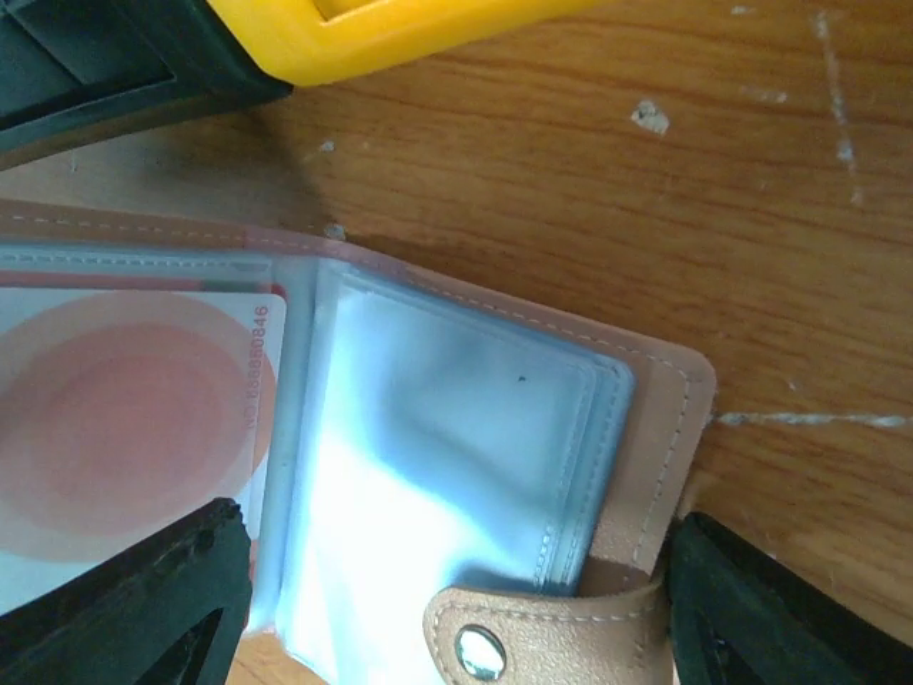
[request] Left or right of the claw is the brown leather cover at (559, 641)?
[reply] Right
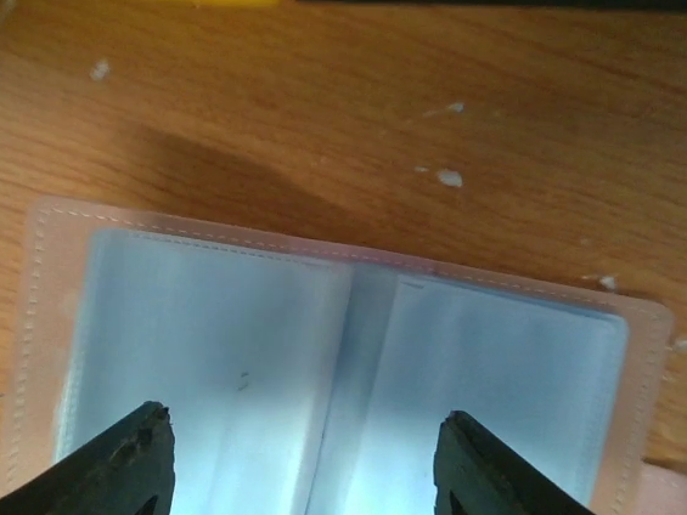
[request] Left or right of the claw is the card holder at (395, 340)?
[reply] Right
